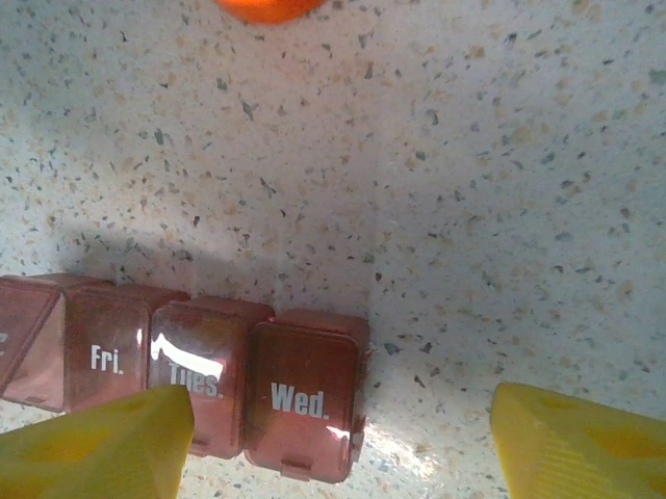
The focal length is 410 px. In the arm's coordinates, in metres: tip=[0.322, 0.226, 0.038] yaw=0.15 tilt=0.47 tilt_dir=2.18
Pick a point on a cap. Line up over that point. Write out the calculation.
Cap: at (308, 353)
Going straight down, the gripper lands at: (346, 394)
Offset right in the picture ≈ -0.010 m
Offset up in the picture ≈ 0.010 m
Picture right, in the arm's axes = (cos(yaw), sin(yaw)) = (cos(0.15), sin(0.15)) = (0.989, 0.149)
Picture up, in the arm's axes = (-sin(yaw), cos(yaw)) = (-0.149, 0.989)
Move = offset right × picture right + offset up × picture up = -0.010 × (0.989, 0.149) + 0.010 × (-0.149, 0.989) = (-0.011, 0.008) m
New position = tip + move = (0.322, 0.226) + (-0.011, 0.008) = (0.311, 0.234) m
Length of the move = √((-0.011)² + 0.008²) = 0.014 m
Lined up before moving (within 0.02 m)? 0.014 < 0.02, so yes
